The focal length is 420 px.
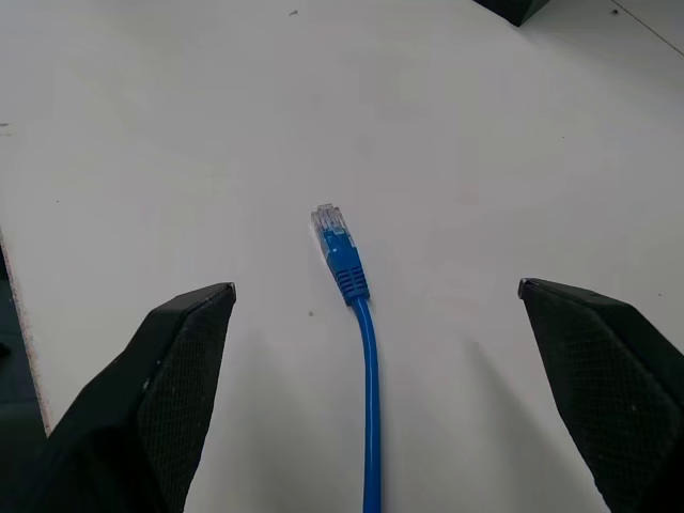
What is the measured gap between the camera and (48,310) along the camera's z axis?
0.476ft

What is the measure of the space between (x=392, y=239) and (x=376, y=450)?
0.262 feet

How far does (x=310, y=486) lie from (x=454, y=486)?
0.044m

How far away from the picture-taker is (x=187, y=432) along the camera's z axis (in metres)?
0.072

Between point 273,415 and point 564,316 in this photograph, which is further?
point 273,415

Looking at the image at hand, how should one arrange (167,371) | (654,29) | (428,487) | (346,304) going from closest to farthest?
(167,371)
(428,487)
(346,304)
(654,29)

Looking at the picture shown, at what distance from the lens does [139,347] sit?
67 millimetres

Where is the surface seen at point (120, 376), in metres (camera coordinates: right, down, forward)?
(-0.032, 0.018, 0.062)

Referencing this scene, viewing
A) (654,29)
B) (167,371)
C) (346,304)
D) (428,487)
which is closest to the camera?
(167,371)

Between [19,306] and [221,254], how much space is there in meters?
0.070

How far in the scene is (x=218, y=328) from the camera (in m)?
0.092

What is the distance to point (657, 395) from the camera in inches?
2.34

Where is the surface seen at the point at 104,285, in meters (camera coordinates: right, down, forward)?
(-0.084, 0.010, 0.151)

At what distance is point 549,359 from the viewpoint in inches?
3.57

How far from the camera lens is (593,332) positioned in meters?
0.074

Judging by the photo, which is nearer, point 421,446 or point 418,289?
point 421,446

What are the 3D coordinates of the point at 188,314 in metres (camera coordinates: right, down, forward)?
(-0.027, 0.010, 0.076)

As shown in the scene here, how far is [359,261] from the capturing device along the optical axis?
15.5cm

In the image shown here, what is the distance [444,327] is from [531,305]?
0.190 feet

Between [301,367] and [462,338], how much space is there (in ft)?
0.192

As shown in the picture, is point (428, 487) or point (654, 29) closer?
point (428, 487)

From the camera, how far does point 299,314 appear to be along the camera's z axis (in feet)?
0.497

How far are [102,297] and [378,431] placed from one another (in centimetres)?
10.6
